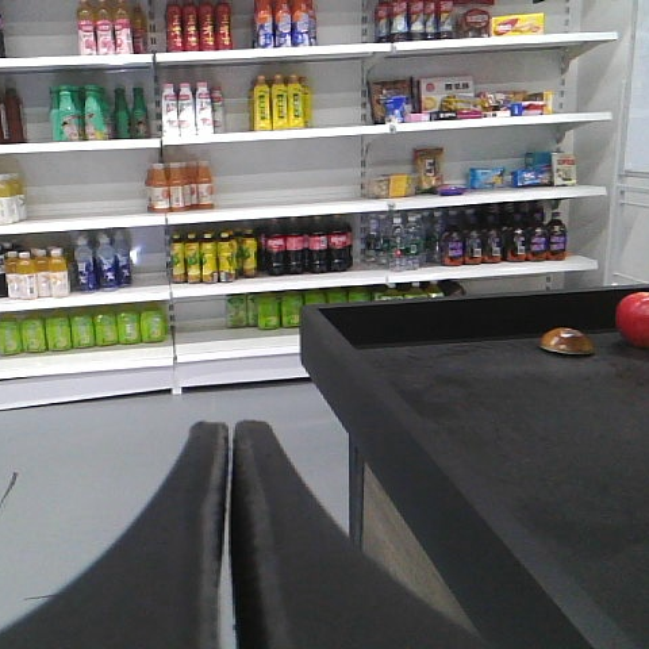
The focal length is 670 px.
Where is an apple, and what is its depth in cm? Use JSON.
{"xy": [641, 321], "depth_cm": 101.1}
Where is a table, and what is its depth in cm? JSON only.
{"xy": [503, 448], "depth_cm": 73.5}
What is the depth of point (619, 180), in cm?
243.6
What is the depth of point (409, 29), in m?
2.611
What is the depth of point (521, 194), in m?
2.710
